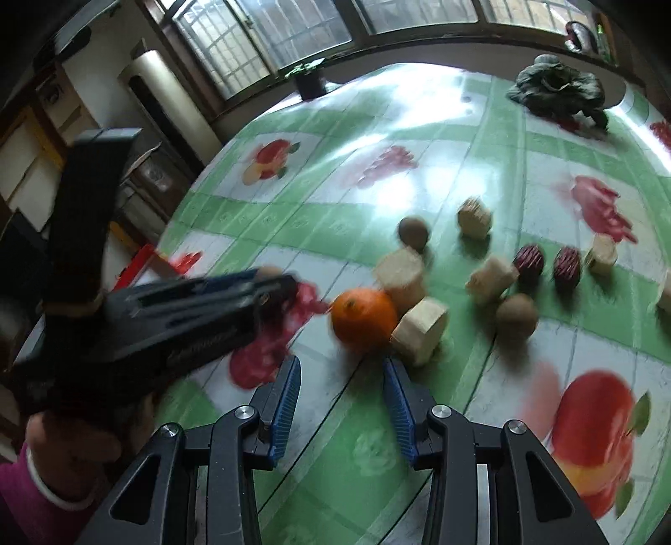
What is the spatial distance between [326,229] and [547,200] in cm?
19.0

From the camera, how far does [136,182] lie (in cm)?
118.8

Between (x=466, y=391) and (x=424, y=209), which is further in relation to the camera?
(x=424, y=209)

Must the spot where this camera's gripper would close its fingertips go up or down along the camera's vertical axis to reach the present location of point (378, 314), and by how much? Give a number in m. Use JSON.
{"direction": "up", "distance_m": 0.029}

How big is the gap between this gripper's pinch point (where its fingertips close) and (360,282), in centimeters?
6.2

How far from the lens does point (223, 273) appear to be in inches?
9.61

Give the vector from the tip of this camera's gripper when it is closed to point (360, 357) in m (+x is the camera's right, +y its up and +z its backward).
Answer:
(0.011, 0.004, -0.010)

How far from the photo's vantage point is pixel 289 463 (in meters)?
0.117

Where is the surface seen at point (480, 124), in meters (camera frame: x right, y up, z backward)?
(0.181, 0.220, -0.235)

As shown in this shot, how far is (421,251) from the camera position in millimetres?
163

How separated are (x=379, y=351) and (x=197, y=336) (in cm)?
9.2

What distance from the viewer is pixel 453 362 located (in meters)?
0.118

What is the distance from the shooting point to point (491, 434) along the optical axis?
69 millimetres

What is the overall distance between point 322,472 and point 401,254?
12.1 cm

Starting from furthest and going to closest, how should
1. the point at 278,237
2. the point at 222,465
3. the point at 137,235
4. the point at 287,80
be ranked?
the point at 137,235 → the point at 287,80 → the point at 278,237 → the point at 222,465

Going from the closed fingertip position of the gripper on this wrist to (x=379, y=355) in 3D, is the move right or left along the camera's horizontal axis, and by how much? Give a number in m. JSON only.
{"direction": "right", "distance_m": 0.021}

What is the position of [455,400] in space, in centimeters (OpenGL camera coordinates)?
(5.6, -4.8, -10.7)

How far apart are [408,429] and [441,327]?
0.054 metres

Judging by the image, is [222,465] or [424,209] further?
[424,209]

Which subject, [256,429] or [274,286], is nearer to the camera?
[256,429]

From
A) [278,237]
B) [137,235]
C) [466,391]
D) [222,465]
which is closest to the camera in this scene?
[222,465]

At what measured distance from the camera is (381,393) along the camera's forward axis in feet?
0.406

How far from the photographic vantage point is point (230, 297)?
0.387 ft

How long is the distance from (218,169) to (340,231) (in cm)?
31.8

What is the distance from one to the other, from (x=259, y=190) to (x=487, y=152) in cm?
28.5

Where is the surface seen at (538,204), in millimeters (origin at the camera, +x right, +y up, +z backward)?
(154, 72, -145)

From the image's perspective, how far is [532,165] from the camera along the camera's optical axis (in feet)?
0.551
